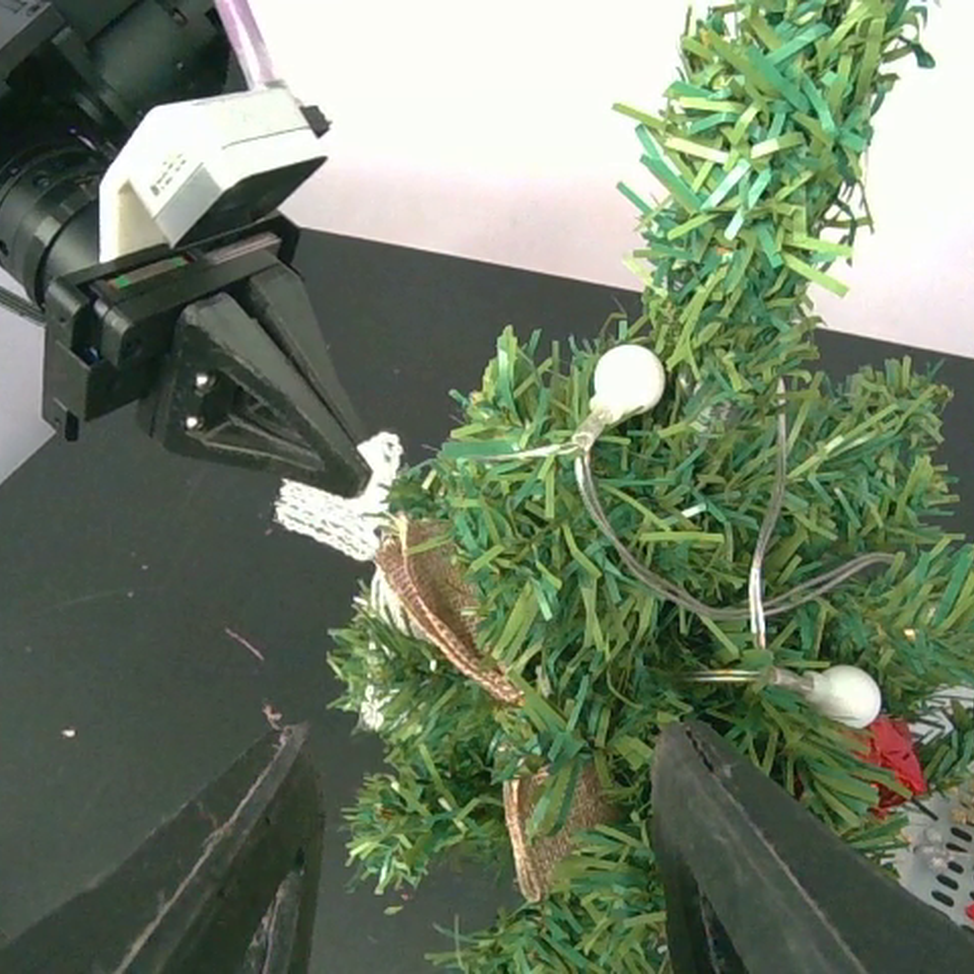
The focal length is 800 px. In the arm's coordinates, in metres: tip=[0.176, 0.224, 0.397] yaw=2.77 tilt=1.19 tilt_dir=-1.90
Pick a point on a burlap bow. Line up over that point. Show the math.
Burlap bow: at (433, 599)
Spot straight below the gripper: below the image
Offset right in the image ≈ -0.022 m
Offset up in the image ≈ 0.077 m
Image right, in the arm's axes = (cos(yaw), sin(yaw)) = (cos(2.77), sin(2.77)) = (-0.932, 0.363)
Image up, in the arm's axes = (-sin(yaw), cos(yaw)) = (-0.363, -0.932)
Move = offset right * image right + offset up * image up = -0.022 * (-0.932, 0.363) + 0.077 * (-0.363, -0.932) = (-0.007, -0.080) m
New position = tip + move = (0.176, 0.224) + (-0.007, -0.080) = (0.169, 0.144) m
Distance to move = sqrt((-0.007)^2 + (-0.080)^2) = 0.080 m
Lined up already (within 0.02 m)? 0.080 >= 0.02, so no
